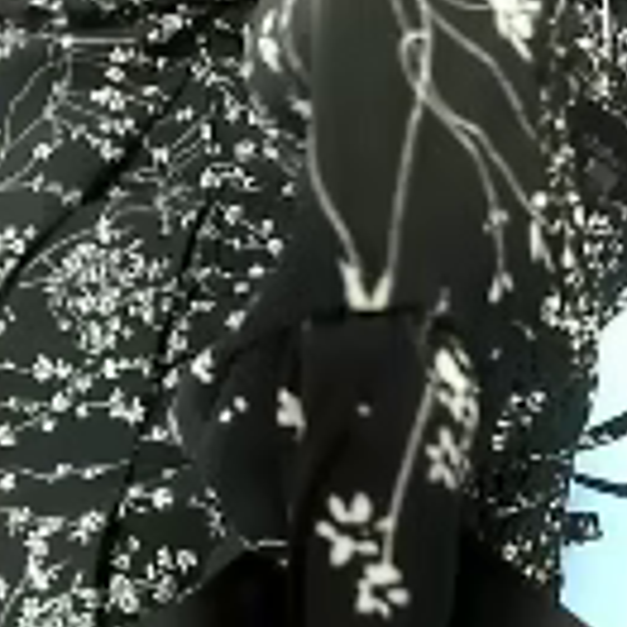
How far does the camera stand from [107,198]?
444 millimetres

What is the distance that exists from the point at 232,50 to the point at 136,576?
225 millimetres

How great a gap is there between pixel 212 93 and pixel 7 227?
0.106 meters

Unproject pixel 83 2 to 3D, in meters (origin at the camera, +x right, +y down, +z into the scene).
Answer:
(-0.092, -0.125, 0.466)

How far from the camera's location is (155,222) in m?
0.442

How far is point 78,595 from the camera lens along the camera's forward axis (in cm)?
38.7

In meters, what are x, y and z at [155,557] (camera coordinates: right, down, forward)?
(-0.054, 0.084, 0.395)

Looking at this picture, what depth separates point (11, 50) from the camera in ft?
1.540

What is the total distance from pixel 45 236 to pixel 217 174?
0.241 ft

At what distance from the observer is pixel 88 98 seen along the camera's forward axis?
46.2 centimetres

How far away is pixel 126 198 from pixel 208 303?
53 millimetres

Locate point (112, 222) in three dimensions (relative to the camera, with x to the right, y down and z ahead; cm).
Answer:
(-7.6, -3.4, 43.8)

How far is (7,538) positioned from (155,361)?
0.080 m

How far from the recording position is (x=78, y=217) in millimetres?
435

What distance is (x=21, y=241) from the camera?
427 millimetres

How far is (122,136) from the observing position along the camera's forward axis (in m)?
0.457

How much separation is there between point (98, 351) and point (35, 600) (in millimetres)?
89

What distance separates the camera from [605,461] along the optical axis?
0.425 meters
